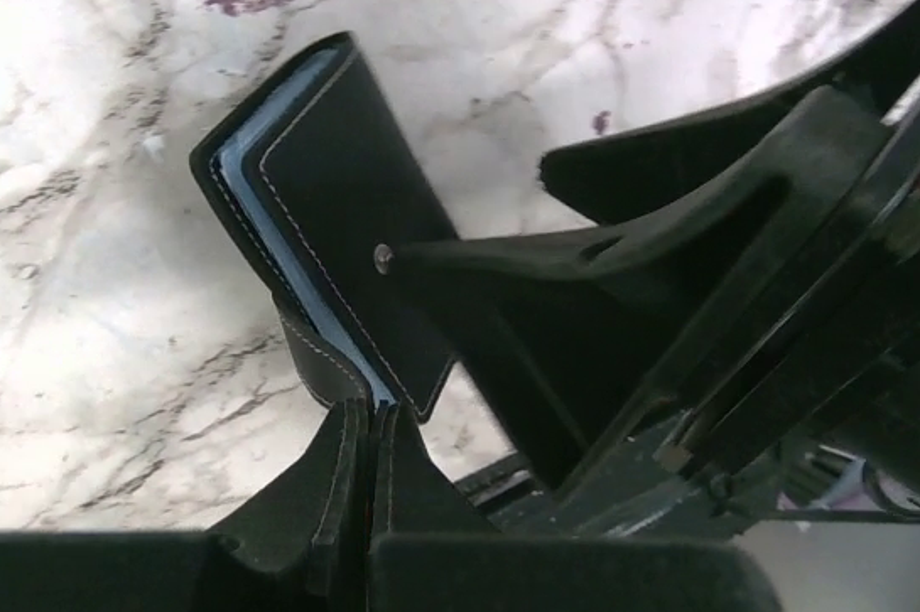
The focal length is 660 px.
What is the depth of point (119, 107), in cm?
18.7
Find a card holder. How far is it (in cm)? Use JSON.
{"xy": [311, 179], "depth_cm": 17.5}
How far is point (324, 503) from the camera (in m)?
0.087
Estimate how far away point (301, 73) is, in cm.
18.6
